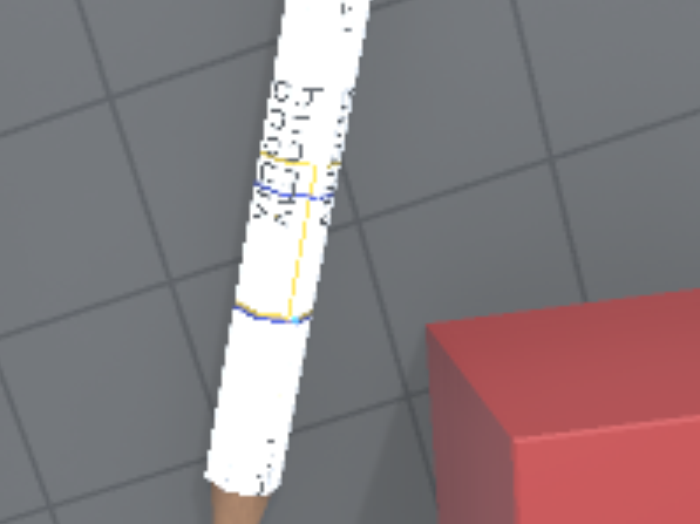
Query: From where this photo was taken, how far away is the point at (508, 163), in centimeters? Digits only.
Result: 22.4
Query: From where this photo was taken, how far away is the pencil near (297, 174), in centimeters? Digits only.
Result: 20.9
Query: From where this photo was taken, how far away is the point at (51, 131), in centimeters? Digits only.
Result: 21.2
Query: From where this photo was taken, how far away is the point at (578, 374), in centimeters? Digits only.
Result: 20.3
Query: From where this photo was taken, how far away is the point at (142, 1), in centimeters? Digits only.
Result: 21.0
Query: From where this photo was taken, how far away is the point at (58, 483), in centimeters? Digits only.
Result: 22.5
